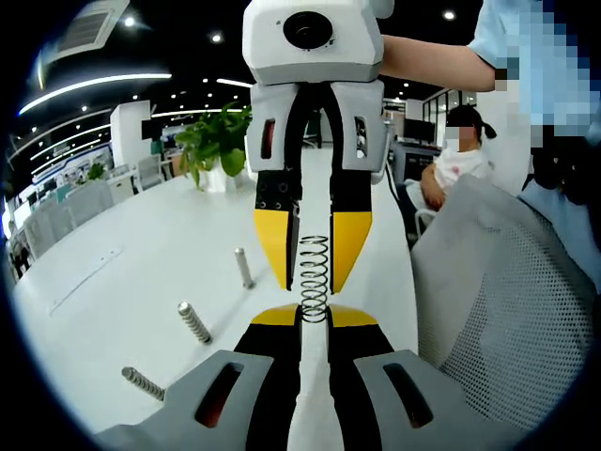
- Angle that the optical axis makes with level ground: 28 degrees
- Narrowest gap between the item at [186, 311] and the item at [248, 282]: 85 millimetres
